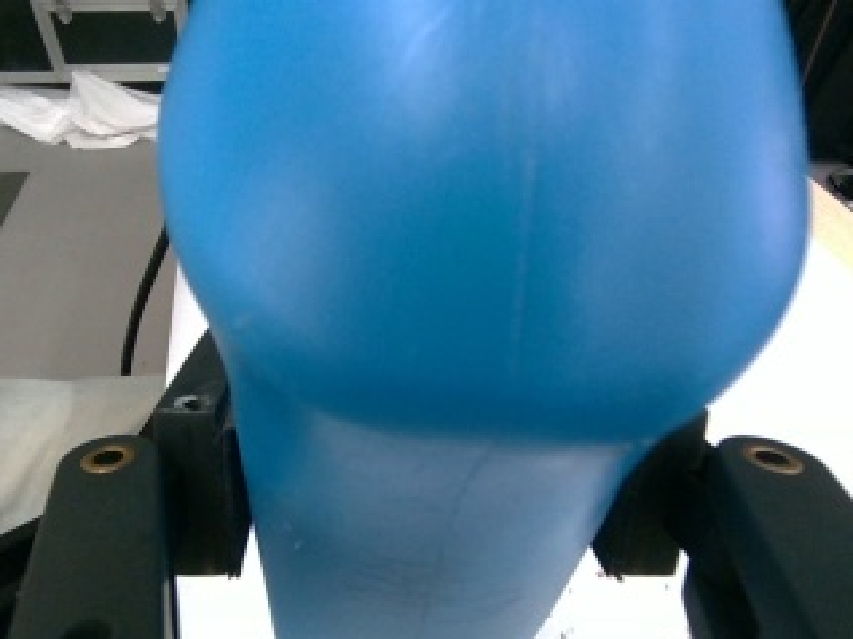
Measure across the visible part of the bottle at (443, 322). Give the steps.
Real size: about 4.5 cm
Opposite edges: (210, 322), (779, 322)
Size in pixels = 779 - 210 = 569 px
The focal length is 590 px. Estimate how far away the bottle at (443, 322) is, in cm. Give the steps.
Depth = focal length * real size / size in pixels = 590 * 4.5 / 569 = 4.7 cm
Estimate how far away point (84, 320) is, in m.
1.337
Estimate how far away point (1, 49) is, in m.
1.899
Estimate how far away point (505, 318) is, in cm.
4.3
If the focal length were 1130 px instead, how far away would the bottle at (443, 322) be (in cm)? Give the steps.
Depth = focal length * real size / size in pixels = 1130 * 4.5 / 569 = 8.9 cm
